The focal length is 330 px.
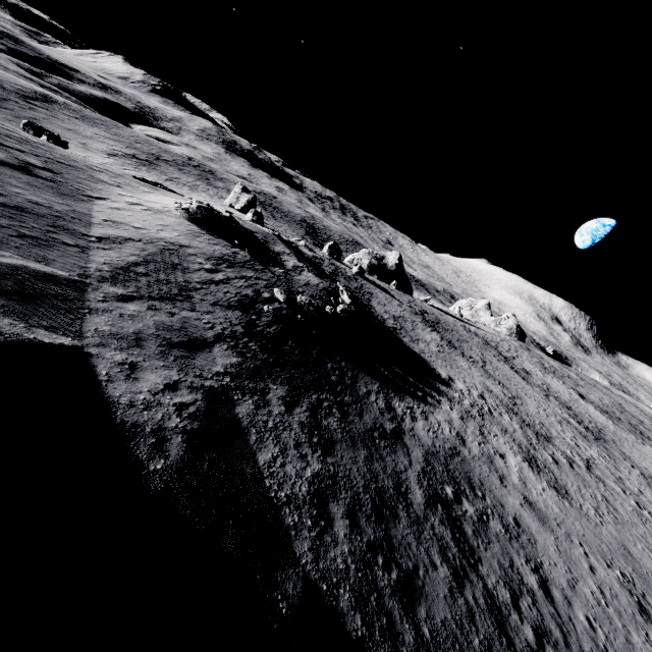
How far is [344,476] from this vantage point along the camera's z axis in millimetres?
9875

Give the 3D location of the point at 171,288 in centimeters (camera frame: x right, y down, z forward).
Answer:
(-635, -153, 1341)

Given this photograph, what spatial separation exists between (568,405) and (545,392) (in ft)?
11.7

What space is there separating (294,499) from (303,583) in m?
1.90

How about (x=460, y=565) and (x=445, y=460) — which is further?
(x=445, y=460)

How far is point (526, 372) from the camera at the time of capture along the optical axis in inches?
1898

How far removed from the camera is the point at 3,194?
38.3 feet

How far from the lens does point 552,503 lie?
16.9 meters

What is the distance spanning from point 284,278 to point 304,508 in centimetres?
1526

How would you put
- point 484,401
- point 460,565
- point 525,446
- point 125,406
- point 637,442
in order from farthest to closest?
1. point 637,442
2. point 484,401
3. point 525,446
4. point 460,565
5. point 125,406

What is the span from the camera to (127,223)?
618 inches

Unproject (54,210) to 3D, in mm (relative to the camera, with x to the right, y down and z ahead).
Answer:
(-10768, -4586, 12930)

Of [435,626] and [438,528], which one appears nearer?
[435,626]

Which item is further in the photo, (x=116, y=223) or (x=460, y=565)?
(x=116, y=223)

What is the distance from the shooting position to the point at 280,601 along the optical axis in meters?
5.40

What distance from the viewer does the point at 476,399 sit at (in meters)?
25.5

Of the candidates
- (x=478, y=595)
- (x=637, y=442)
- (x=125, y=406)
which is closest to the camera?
(x=125, y=406)

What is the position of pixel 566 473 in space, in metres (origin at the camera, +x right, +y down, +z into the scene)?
(15.97, 9.76, 21.61)

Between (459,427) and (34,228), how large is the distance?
21.8m

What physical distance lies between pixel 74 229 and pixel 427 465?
1717 centimetres

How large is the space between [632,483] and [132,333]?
1478 inches

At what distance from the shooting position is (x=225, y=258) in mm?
18438

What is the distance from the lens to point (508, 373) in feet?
135
